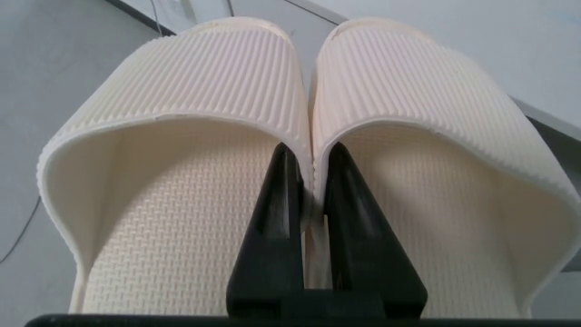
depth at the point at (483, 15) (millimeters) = 249
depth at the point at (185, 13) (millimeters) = 303
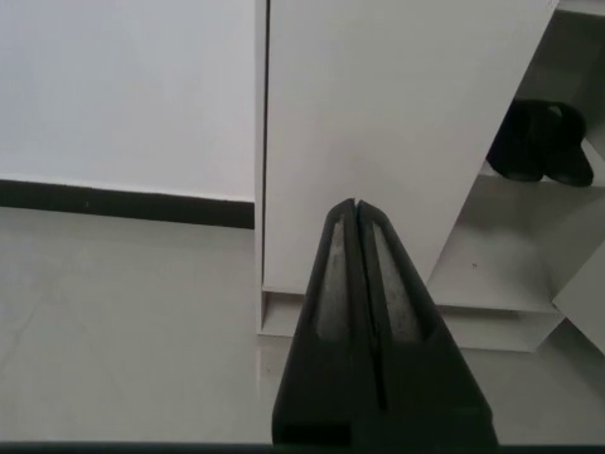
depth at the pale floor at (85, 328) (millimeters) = 511
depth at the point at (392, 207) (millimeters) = 356
